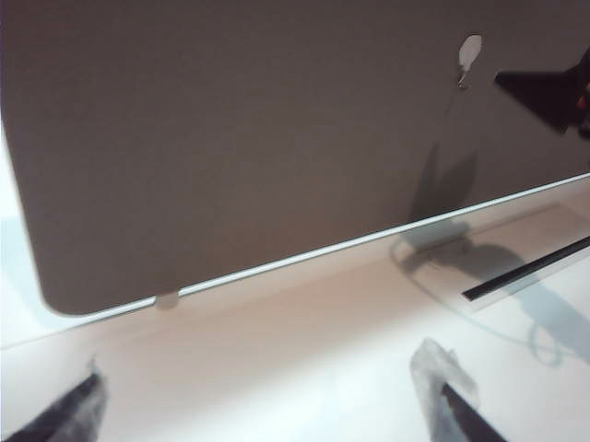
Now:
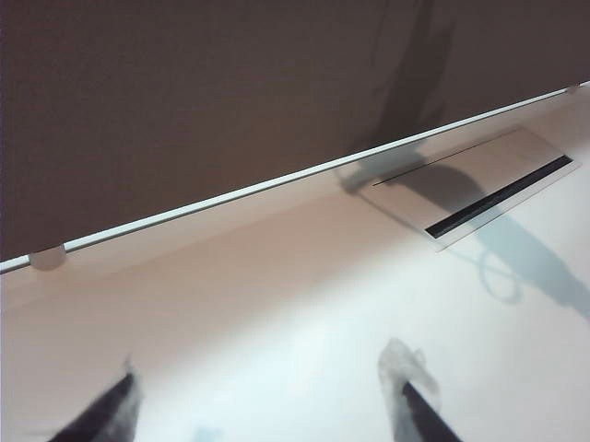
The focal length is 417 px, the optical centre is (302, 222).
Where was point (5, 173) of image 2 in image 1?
[154, 239]
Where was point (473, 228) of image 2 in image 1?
[508, 294]
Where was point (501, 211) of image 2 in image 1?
[538, 278]
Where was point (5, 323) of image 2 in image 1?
[137, 346]
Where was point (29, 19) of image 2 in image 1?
[186, 147]
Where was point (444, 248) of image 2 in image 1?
[479, 309]
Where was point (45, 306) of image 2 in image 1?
[164, 335]
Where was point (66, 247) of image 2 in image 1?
[180, 292]
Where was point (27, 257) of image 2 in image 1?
[152, 299]
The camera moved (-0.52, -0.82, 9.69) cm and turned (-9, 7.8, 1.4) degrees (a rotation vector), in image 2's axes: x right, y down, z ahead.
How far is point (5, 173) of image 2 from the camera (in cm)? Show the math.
Same point in image 1: (154, 239)
Lens distortion: small
With the camera's turn undone = (154, 239) rotated by (9, -7.8, -1.4) degrees = (85, 177)
Parallax in x = 85 − 5 = 80 px
Pixels from centre = 85 − 302 = -217 px
Depth = (focal length × move right − pixels from centre × move ahead) / parallax = (417 × (-0.52) − (-217) × 9.69) / 80 = (-216.84 − (-2102.73)) / 80 = 1885.89 / 80 = 23.6 cm
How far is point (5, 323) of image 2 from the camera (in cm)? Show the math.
Same point in image 1: (137, 346)
Lens distortion: small
With the camera's turn undone = (137, 346) rotated by (9, -7.8, -1.4) degrees = (77, 288)
Parallax in x = 77 − 5 = 72 px
Pixels from centre = 77 − 302 = -225 px
Depth = (focal length × move right − pixels from centre × move ahead) / parallax = (417 × (-0.52) − (-225) × 9.69) / 72 = (-216.84 − (-2180.25)) / 72 = 1963.41 / 72 = 27.3 cm
